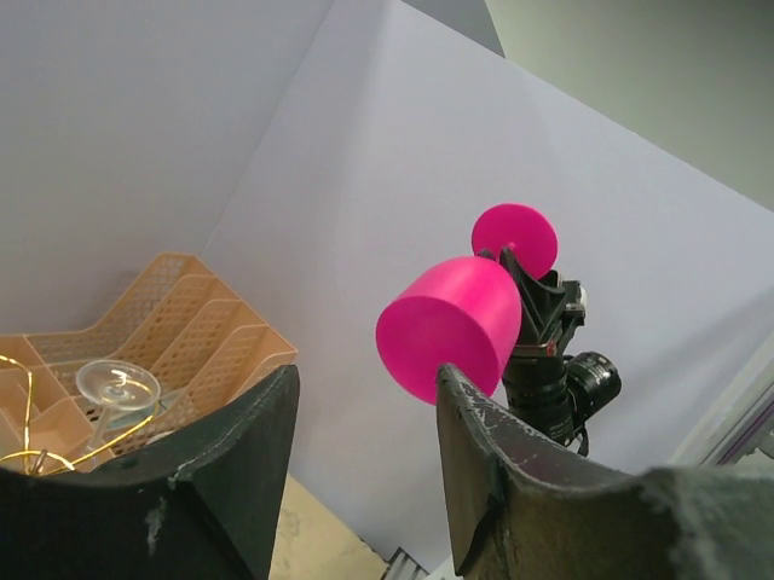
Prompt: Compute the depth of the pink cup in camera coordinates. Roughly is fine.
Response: It's 261 millimetres away.

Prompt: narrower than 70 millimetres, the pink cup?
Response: no

